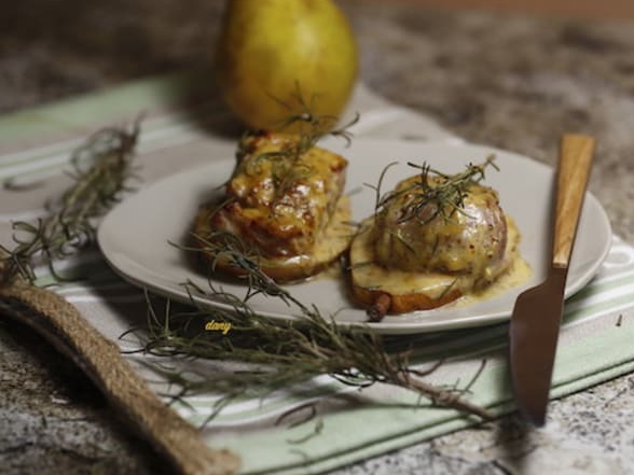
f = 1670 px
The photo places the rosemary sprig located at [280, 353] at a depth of 76.7 cm.
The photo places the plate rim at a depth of 73.9 cm.
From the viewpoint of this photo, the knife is 76.3 cm away.
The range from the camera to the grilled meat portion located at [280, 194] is 81.2 cm.
